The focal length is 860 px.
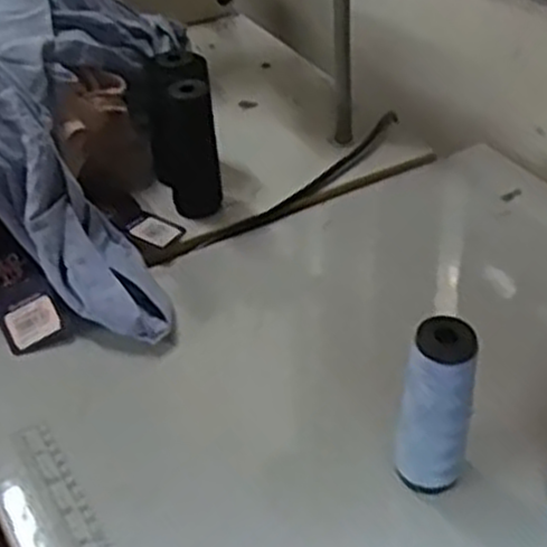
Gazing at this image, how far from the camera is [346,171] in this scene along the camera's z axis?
0.791m

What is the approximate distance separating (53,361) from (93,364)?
29 mm

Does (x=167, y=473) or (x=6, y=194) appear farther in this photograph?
(x=6, y=194)

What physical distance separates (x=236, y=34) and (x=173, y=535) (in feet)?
2.328

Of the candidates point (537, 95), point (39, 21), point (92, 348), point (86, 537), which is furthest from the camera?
point (537, 95)

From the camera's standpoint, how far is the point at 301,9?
1.297m

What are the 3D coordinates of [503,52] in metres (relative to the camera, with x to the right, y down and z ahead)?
(0.249, -0.239, 0.915)

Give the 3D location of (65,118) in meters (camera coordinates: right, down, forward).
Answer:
(-0.169, -0.127, 0.699)

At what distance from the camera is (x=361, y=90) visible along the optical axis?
1.114 metres

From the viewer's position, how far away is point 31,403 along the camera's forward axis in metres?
0.586

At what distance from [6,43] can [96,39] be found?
8.5 centimetres

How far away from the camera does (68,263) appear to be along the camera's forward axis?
2.094 ft

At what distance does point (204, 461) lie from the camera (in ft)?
1.871

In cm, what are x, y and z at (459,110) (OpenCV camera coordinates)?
(21.8, -19.2, 100.0)

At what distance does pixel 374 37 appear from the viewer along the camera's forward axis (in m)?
1.055

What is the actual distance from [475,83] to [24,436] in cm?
64.5

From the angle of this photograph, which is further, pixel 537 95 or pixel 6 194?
pixel 537 95

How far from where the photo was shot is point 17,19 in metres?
0.705

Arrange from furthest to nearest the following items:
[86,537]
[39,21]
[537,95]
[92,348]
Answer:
1. [537,95]
2. [39,21]
3. [92,348]
4. [86,537]

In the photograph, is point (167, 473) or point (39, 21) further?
point (39, 21)

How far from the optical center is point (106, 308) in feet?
2.067

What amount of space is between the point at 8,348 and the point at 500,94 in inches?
23.52

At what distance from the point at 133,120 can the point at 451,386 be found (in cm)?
44.6
